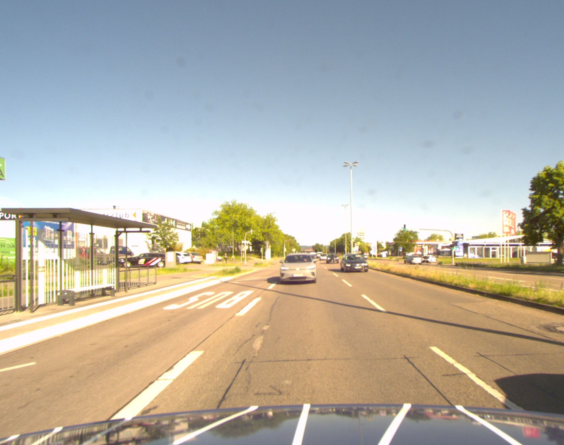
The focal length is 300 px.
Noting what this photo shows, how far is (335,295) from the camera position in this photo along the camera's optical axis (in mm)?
11297

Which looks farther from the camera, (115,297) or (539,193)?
(539,193)

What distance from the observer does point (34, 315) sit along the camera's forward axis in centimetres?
820

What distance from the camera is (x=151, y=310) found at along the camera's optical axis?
31.6ft

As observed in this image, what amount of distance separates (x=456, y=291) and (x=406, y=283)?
3.74m

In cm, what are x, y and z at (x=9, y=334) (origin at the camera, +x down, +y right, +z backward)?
(233, -553, -636)

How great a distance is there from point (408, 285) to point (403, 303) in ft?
17.7

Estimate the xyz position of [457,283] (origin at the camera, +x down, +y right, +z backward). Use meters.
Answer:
(2.56, 7.41, -11.66)

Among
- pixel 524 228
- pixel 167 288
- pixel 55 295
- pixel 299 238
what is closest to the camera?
pixel 55 295

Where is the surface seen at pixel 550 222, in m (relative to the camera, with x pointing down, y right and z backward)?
(0.06, 28.01, -28.70)

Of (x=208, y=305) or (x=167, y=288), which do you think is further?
(x=167, y=288)

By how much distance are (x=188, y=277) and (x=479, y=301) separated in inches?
662

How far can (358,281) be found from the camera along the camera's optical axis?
52.4 feet

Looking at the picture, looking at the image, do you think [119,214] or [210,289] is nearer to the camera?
[210,289]

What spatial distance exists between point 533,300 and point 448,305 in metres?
2.15

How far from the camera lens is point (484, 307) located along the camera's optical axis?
25.8 feet

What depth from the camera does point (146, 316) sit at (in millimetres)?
8627

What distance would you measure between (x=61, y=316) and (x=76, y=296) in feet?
2.92

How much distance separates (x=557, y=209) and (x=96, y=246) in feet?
128

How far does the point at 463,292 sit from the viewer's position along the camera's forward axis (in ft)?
33.5

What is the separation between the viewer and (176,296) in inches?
475

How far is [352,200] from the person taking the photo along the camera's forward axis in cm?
4230

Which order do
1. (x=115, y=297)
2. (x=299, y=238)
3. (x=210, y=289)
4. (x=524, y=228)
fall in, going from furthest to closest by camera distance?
(x=299, y=238) → (x=524, y=228) → (x=210, y=289) → (x=115, y=297)
